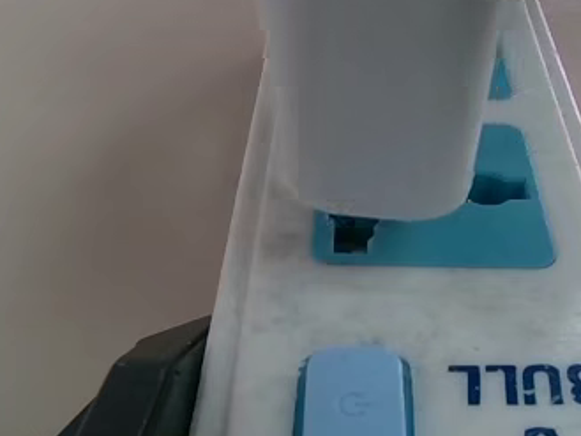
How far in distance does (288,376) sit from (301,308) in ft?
0.036

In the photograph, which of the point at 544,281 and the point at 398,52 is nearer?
the point at 398,52

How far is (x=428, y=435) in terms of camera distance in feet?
0.246

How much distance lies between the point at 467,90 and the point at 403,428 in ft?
0.119

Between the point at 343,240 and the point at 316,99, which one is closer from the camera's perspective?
the point at 316,99

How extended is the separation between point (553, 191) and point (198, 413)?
0.208 ft

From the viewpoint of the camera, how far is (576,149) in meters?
0.114

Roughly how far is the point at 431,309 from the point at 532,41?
77 mm

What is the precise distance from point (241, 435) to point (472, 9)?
5.0cm

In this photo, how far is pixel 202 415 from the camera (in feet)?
0.256

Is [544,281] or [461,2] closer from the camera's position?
[461,2]

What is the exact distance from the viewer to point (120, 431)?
7.0 centimetres

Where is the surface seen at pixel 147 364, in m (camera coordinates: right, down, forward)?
(-0.017, 0.017, 0.082)

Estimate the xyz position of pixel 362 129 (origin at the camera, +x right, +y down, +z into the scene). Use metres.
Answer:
(0.008, -0.010, 0.077)

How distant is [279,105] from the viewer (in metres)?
0.079

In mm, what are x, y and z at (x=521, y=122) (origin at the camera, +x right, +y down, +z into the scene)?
(40, -16, 119)

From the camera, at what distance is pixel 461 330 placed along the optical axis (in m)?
0.086

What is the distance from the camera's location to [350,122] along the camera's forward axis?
7.7cm

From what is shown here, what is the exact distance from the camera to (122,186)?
0.159 metres

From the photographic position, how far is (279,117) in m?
0.081

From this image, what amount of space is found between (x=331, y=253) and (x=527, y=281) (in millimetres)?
27
